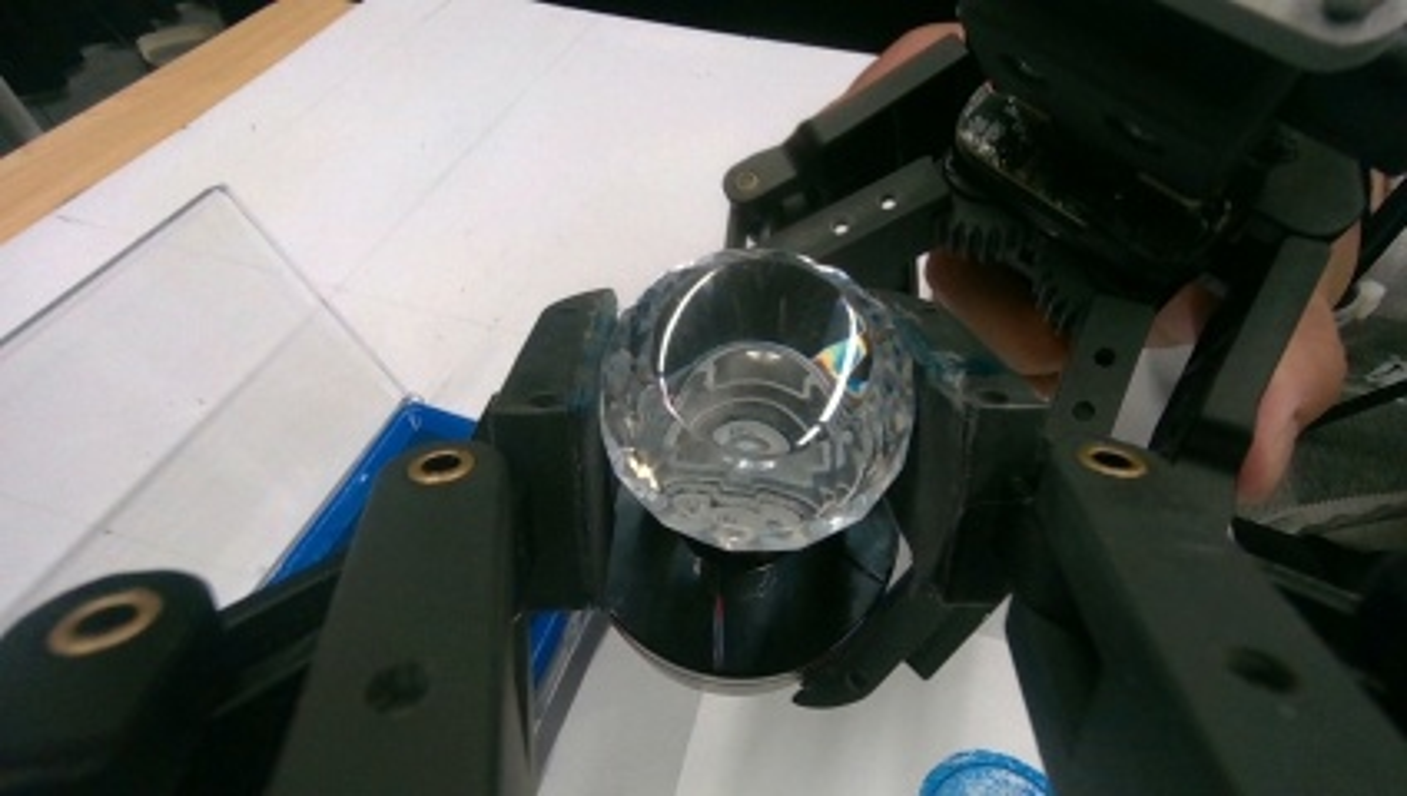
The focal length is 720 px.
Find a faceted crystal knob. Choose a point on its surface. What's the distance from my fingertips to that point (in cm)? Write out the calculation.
Where the fingertips would meet: pixel (736, 367), depth ≈ 10.8 cm
Faceted crystal knob: pixel (754, 369), depth ≈ 8.6 cm
Forward = object depth − fingertip depth = 8.6 − 10.8 = -2.2 cm
Right of the fingertips ≈ 0.1 cm
Down from the fingertips ≈ 0.1 cm
Straight-line distance = √(forward² + right² + down²) = √((-2.2)² + 0.1² + 0.1²) = 2.2 cm
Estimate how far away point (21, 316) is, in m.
0.284
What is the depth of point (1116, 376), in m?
0.123
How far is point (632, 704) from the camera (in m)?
0.197
